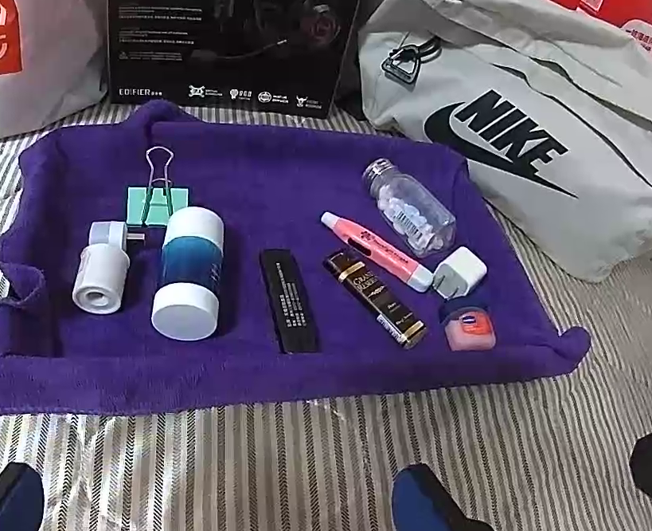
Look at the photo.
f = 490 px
Depth ordering question: the spot at pixel (63, 16) in front of the spot at pixel (554, 265) relative to the camera? Reply YES or NO.
Answer:
YES
What is the distance between the spot at pixel (57, 469) and the spot at pixel (63, 16), measured point to point? Give it in m.
Answer:
0.322 m
How much farther off is the spot at pixel (559, 13) than the spot at pixel (208, 463)? Give it in m.
Answer:
0.121 m
Tell which is farther away: the spot at pixel (57, 469) or the spot at pixel (358, 483).
Answer:
the spot at pixel (358, 483)
Is the spot at pixel (328, 421) in excess of 0.2 m from the lens? Reply YES or NO.
Answer:
YES
what is distance between the spot at pixel (559, 13) and the spot at pixel (358, 483)
Give it in m.
Answer:
0.395 m
